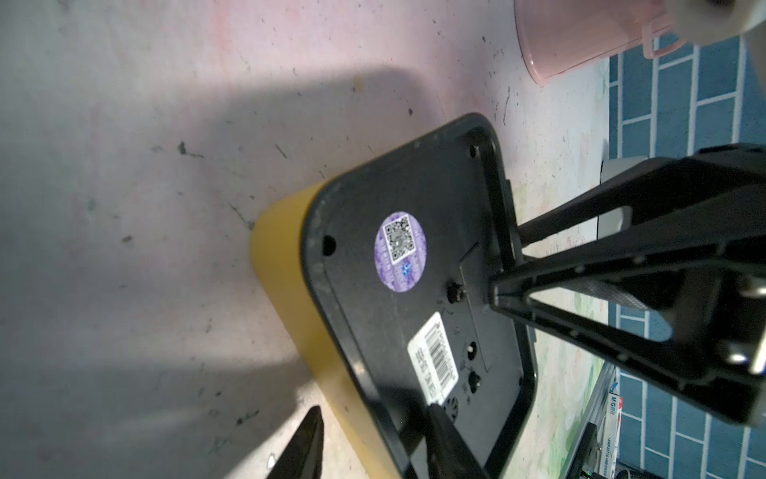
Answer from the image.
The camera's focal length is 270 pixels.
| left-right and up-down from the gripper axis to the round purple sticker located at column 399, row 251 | 0.8 centimetres to the right / 5.1 centimetres up |
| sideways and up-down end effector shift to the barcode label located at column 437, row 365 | 2.2 centimetres to the right / 1.1 centimetres up |
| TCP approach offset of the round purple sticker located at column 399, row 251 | 1.3 centimetres |
